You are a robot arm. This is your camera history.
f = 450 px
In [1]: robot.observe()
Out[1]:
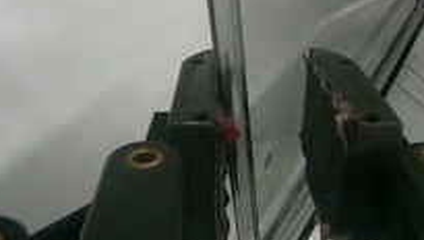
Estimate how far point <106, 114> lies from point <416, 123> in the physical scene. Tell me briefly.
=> About 15.0 centimeters.
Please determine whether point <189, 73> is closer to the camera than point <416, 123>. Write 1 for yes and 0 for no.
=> 1
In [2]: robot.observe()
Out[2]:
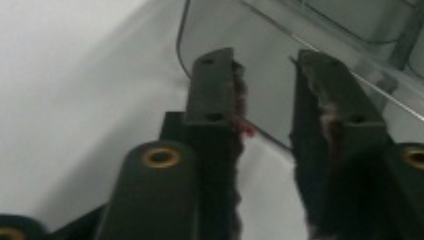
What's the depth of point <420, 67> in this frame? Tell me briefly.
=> 17.2 centimeters.
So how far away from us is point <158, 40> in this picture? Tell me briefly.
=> Depth: 15.3 centimeters.
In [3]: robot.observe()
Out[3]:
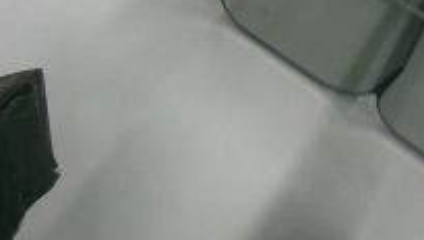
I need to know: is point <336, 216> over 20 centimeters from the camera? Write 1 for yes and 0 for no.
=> 0
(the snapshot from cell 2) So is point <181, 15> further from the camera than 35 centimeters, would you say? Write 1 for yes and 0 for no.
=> 0
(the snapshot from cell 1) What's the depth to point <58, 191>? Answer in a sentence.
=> Its depth is about 13.8 centimeters.
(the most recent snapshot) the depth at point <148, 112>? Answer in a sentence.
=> I'd estimate 13.0 centimeters.
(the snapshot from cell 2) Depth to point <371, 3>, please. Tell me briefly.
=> 18.5 centimeters, roughly.
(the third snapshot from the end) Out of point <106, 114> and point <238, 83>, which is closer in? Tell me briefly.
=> Closer: point <238, 83>
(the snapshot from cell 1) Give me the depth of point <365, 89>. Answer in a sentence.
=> Its depth is about 8.4 centimeters.
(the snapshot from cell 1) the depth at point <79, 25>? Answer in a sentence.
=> Its depth is about 17.1 centimeters.
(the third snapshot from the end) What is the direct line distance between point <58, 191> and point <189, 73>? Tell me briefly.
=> approx 6.6 centimeters
